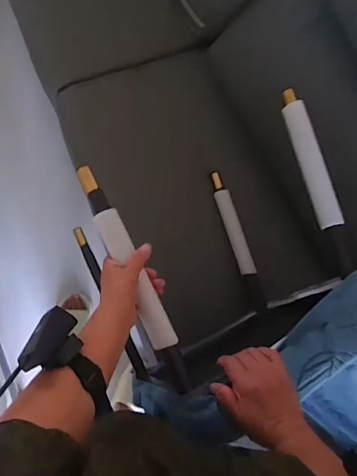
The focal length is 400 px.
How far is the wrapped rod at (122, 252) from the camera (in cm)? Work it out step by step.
Edge pixels: (83, 166), (188, 391)
Real size ≈ 34.2 cm
Apparent size = √((188 - 83)² + (391 - 166)²) = 248 px
Depth = focal length · real size / apparent size = 400 · 34.2 / 248 = 55.2 cm
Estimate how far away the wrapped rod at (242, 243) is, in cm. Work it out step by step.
Edge pixels: (214, 171), (262, 313)
Real size ≈ 34.0 cm
Apparent size = √((262 - 214)² + (313 - 171)²) = 150 px
Depth = focal length · real size / apparent size = 400 · 34.0 / 150 = 90.7 cm
